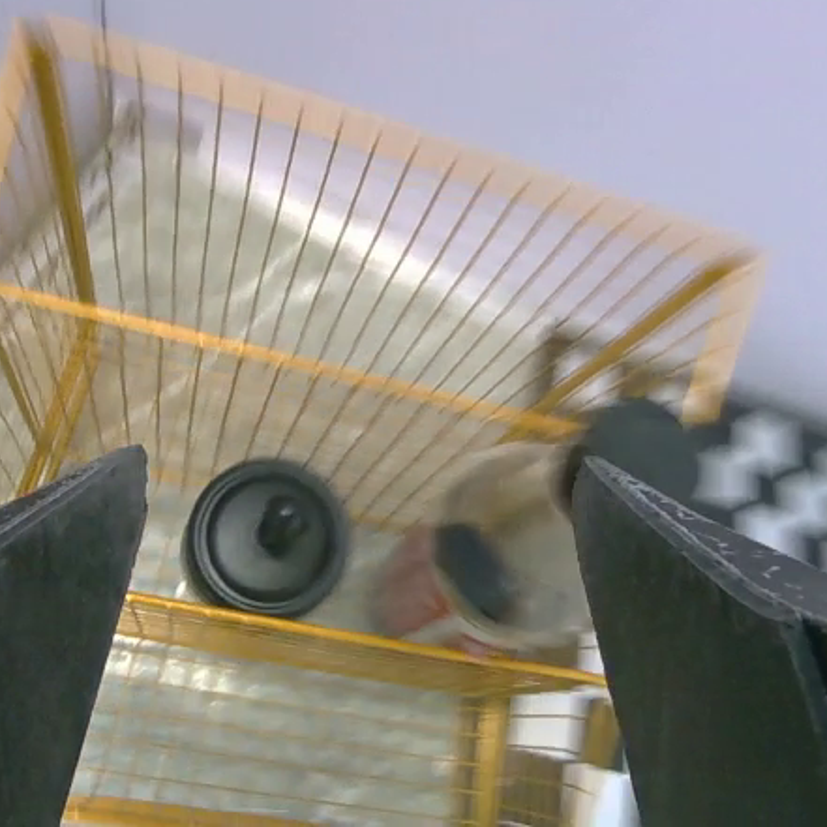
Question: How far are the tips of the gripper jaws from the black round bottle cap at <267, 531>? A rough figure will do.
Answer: ~13 centimeters

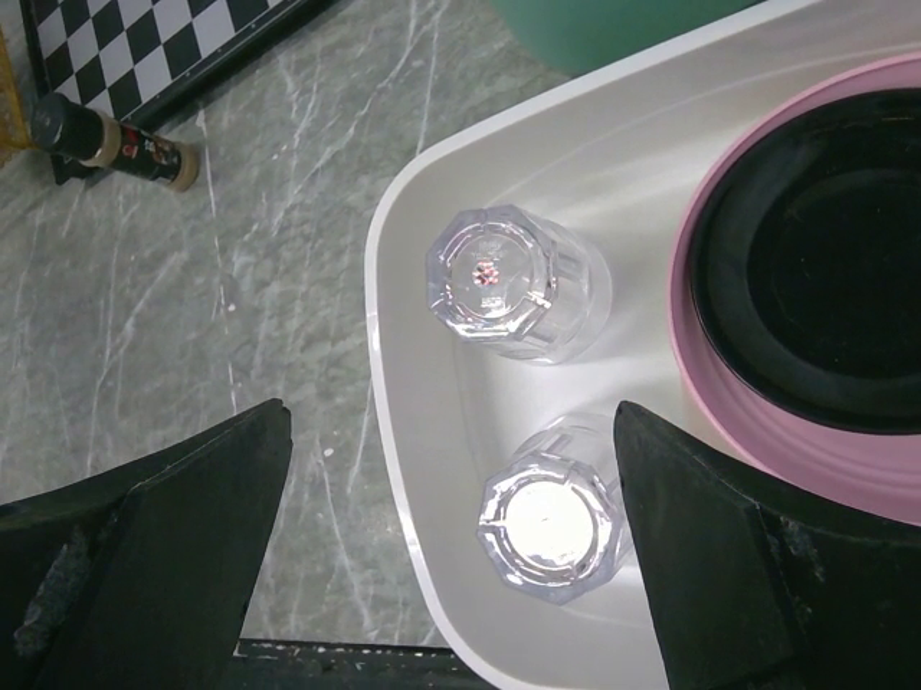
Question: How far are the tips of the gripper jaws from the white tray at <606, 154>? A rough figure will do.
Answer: ~21 centimeters

